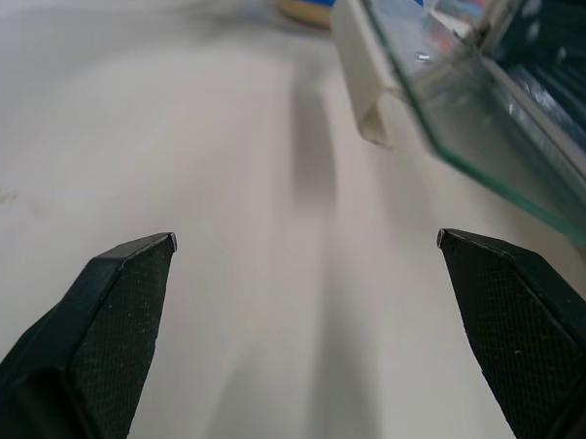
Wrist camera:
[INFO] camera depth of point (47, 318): 6.2 cm
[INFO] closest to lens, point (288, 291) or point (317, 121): Point (288, 291)
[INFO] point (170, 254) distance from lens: 9.8 cm
